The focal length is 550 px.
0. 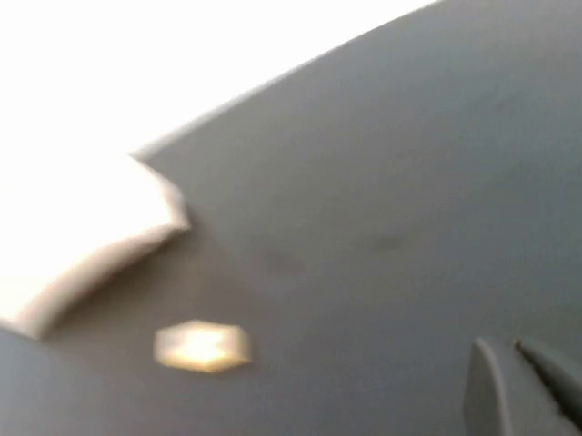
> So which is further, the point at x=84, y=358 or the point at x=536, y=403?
The point at x=84, y=358 is the more distant one.
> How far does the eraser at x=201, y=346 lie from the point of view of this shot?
Its depth is about 0.369m.
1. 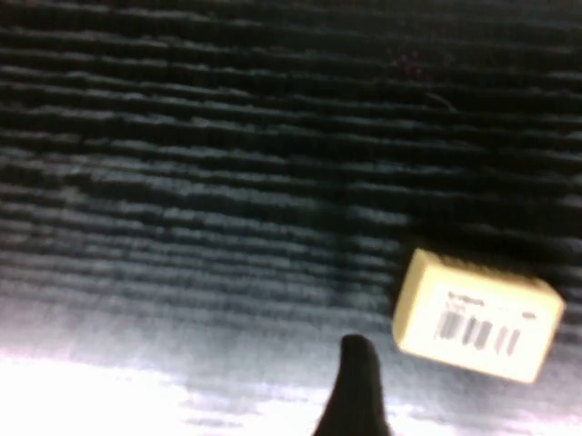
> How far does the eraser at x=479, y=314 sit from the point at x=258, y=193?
Somewhere around 0.062m.
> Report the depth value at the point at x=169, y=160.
Looks like 0.138m.
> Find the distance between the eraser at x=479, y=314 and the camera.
About 0.133m from the camera.
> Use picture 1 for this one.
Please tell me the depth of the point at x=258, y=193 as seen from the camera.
Its depth is about 0.140m.
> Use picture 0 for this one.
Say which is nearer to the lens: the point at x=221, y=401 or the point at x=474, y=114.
I'd say the point at x=221, y=401.
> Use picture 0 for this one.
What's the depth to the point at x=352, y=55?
It's about 0.531m away.
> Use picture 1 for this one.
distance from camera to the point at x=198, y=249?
It's 0.145m away.
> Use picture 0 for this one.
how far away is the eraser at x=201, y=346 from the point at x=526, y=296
It's about 0.203m.
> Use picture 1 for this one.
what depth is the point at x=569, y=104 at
0.133m.
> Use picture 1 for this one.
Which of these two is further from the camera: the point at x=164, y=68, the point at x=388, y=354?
That's the point at x=388, y=354.
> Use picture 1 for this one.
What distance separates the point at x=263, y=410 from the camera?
About 0.160m.
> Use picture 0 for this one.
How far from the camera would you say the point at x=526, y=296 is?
Somewhere near 0.296m.
